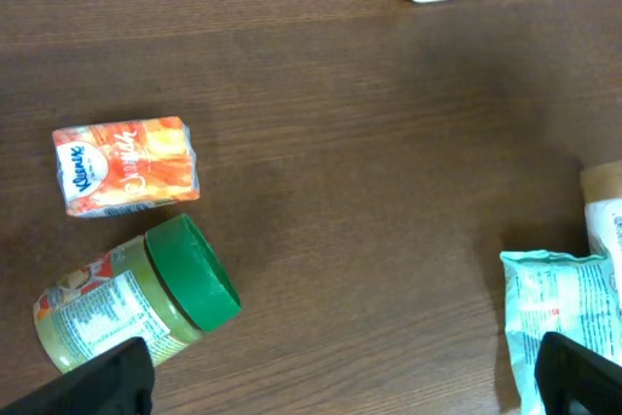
If the green-and-white plastic packet @ 562,292 started tipping sideways toward the green-lidded jar, which side of the green-and-white plastic packet @ 562,292, right or left as the camera sees it, would need a brace?
A. left
B. right
Answer: A
If the green-lidded jar were in the middle of the frame, which direction, right or left, would the camera turn to put the green-and-white plastic packet @ 562,292 there instead?
A. right
B. left
Answer: A
